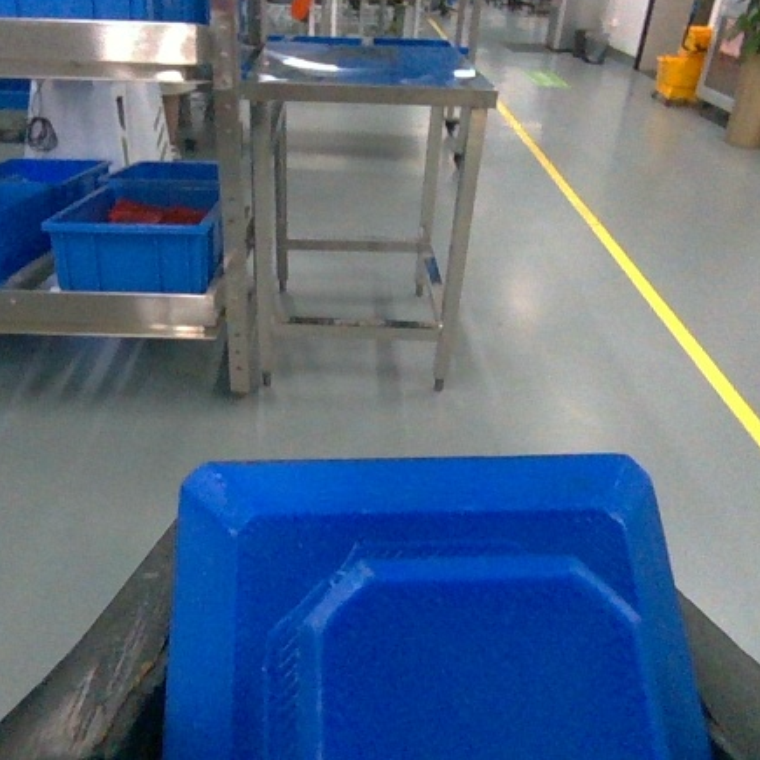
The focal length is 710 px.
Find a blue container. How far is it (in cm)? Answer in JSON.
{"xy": [477, 601], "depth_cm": 6.1}
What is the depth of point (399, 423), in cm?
181.8
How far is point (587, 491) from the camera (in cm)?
6.7
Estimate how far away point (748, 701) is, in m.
0.066
